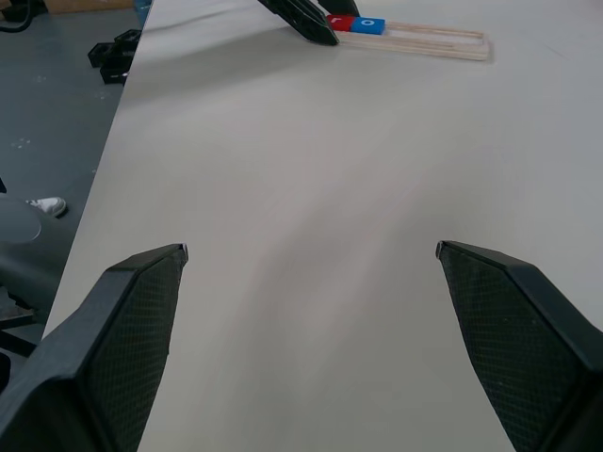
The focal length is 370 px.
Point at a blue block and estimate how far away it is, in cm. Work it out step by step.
Location: (369, 25)
Edge pixels: (353, 24), (385, 27)
Size in the image = sqrt((385 - 353)**2 + (27 - 24)**2) = 32 px
Actual size ~ 3.2 cm
Distance = focal length * actual size / size in the image = 370 * 3.2 / 32 = 37.0 cm
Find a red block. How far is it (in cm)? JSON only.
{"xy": [340, 23], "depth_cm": 37.3}
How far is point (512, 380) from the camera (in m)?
0.07
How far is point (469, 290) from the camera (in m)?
0.09
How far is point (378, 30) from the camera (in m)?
0.37
